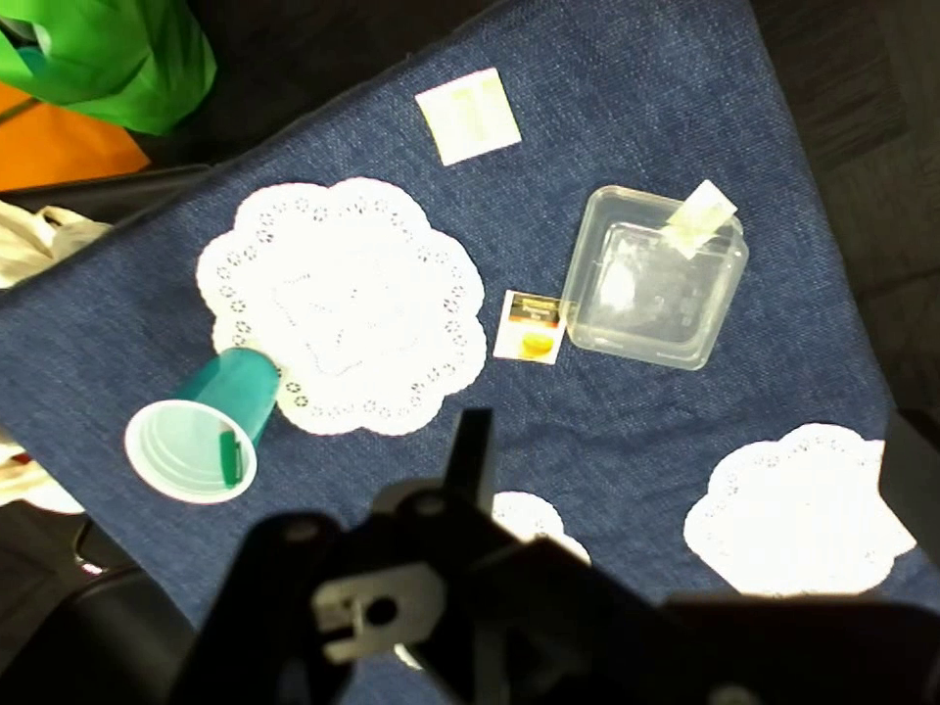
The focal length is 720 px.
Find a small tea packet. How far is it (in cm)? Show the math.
Location: (530, 328)
Opposite edges: (525, 361), (536, 295)
Apparent span = sqrt((536 - 525)^2 + (361 - 295)^2) = 67 px
Real span: about 6.4 cm
Distance = focal length * real span / apparent span = 720 * 6.4 / 67 = 68.8 cm
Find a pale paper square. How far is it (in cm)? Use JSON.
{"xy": [469, 117], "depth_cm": 56.6}
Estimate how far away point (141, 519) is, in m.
0.733
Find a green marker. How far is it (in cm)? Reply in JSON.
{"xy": [230, 457], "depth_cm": 59.9}
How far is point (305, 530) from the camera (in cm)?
10.6
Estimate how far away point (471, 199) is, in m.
0.596
